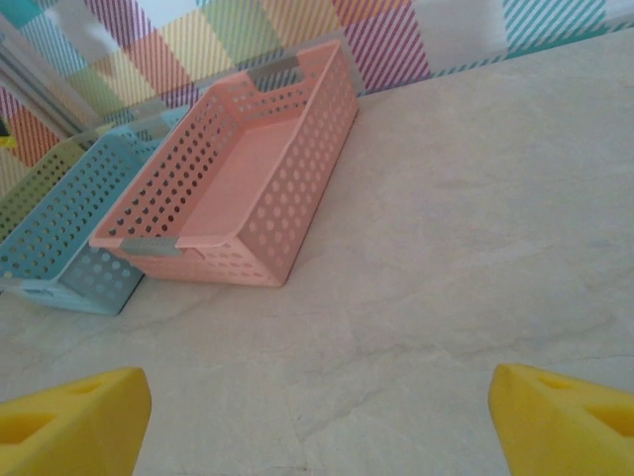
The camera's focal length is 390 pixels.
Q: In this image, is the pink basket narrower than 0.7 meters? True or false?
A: True.
